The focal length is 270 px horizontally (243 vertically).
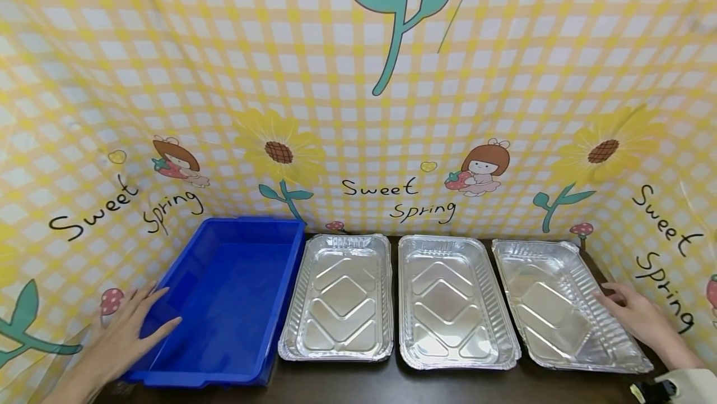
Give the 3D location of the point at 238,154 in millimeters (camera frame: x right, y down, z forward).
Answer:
(-268, -108, 559)

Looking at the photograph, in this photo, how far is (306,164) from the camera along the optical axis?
0.539 m

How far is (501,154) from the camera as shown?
0.529m

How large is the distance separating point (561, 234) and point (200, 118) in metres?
0.884

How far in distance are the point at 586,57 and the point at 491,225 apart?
41.9 cm

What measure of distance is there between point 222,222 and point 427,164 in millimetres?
505

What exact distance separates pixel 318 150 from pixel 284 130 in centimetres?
6.8

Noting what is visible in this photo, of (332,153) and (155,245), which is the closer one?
(332,153)

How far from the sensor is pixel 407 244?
2.222 feet

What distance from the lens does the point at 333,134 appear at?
0.472 metres

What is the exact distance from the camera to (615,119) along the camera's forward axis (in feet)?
1.553

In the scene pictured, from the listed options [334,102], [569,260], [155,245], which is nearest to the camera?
[334,102]

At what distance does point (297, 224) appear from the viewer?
65.3 cm

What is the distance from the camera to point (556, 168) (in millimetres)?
554

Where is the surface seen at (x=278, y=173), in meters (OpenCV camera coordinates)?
(-0.196, -0.069, 0.581)

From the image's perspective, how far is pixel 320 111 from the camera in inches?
17.25

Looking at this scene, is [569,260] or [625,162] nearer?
[625,162]

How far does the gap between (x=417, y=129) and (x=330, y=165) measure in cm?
17.9

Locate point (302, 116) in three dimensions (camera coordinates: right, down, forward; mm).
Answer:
(-110, -156, 445)

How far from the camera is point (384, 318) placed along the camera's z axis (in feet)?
1.788

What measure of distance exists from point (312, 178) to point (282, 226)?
0.177 metres

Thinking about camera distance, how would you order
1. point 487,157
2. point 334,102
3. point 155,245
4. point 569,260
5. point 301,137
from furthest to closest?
point 569,260
point 155,245
point 487,157
point 301,137
point 334,102

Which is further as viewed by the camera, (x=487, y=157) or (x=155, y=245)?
(x=155, y=245)
